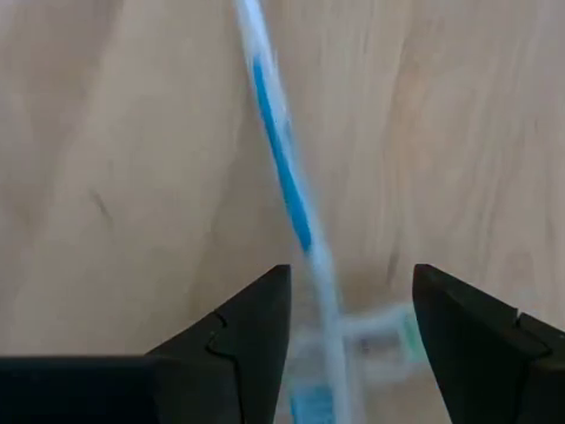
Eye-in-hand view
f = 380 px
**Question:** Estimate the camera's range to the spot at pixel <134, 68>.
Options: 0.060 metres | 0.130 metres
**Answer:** 0.130 metres

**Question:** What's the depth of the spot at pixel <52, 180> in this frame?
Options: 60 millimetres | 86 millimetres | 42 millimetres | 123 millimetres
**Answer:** 123 millimetres

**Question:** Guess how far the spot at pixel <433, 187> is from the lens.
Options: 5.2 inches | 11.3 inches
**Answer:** 5.2 inches

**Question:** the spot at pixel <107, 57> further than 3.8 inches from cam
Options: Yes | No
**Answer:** Yes

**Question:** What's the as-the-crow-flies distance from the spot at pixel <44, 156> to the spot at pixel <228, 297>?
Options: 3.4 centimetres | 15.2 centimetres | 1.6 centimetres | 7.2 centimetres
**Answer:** 7.2 centimetres

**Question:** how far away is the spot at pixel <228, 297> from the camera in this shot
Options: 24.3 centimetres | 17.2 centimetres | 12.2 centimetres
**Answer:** 12.2 centimetres

